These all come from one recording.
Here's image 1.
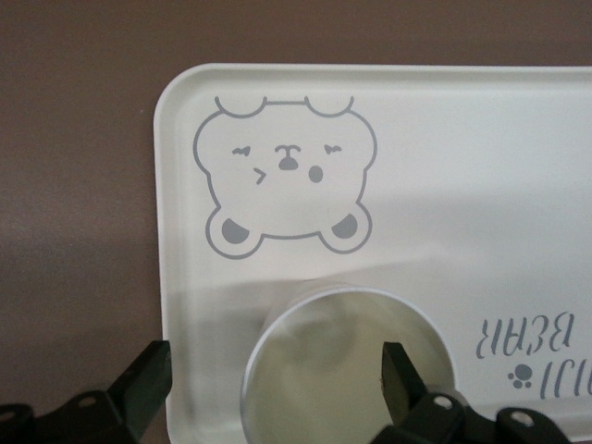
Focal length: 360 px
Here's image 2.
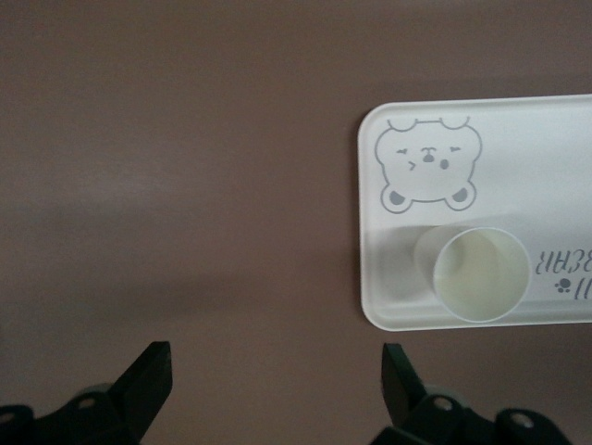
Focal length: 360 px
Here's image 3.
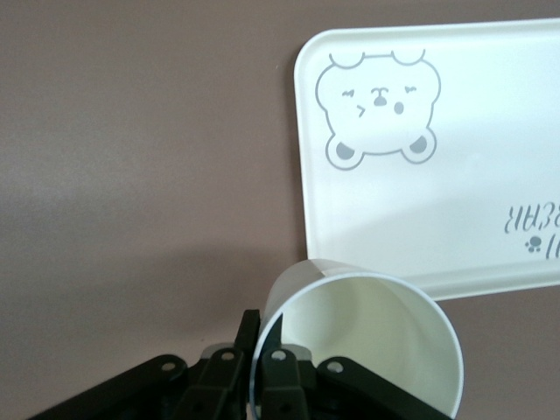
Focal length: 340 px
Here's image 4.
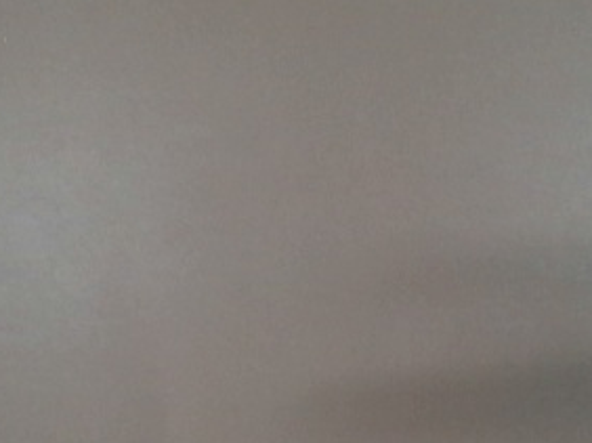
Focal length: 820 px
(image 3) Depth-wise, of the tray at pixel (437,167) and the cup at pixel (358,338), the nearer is the cup.
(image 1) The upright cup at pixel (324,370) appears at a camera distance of 7.9 inches.
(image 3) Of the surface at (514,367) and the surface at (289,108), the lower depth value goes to the surface at (289,108).
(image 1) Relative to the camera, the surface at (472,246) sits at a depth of 8.5 inches.
